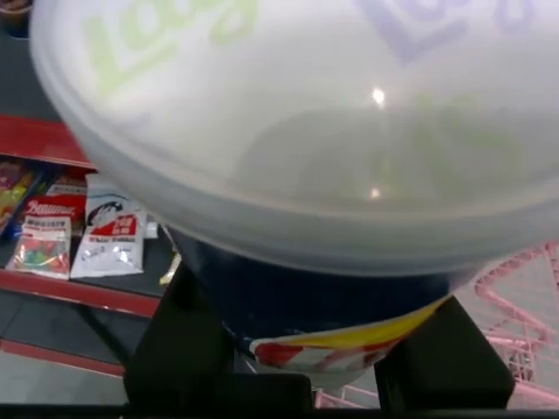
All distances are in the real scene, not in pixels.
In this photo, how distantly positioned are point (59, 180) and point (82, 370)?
21.87 inches

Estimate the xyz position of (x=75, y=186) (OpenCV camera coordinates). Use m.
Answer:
(-0.432, -0.048, 0.788)

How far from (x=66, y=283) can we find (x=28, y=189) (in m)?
0.242

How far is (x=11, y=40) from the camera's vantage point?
445 mm

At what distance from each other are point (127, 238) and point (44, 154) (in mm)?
375

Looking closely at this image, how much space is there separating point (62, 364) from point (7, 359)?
0.161m

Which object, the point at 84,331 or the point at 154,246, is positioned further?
the point at 84,331

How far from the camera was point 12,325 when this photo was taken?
1034 millimetres

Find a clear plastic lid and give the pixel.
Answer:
(335, 140)

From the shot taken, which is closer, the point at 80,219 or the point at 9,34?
the point at 9,34

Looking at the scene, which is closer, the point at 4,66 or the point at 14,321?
the point at 4,66

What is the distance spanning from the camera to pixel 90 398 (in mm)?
998

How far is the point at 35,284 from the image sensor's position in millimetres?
713

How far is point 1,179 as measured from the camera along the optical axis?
31.17 inches

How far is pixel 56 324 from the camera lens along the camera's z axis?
103.9 centimetres

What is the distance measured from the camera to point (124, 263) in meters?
0.704

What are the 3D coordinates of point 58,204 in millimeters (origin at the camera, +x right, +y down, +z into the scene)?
(-444, -11, 748)

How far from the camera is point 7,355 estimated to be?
3.417 feet
